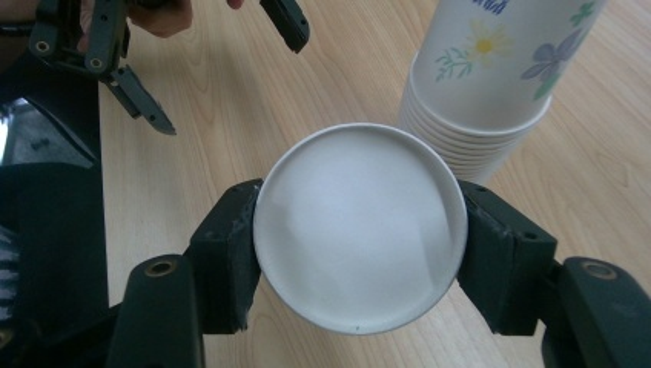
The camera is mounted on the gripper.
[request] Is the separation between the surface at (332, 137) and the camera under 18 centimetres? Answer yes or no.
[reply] yes
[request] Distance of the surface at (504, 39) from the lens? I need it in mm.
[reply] about 124 millimetres
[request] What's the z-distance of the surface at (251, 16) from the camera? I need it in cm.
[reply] about 36.3 centimetres
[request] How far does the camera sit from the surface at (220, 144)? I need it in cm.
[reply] about 28.8 centimetres
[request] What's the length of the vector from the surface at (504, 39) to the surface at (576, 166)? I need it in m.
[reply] about 0.189 metres
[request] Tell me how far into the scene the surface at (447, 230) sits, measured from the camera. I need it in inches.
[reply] about 3.3 inches
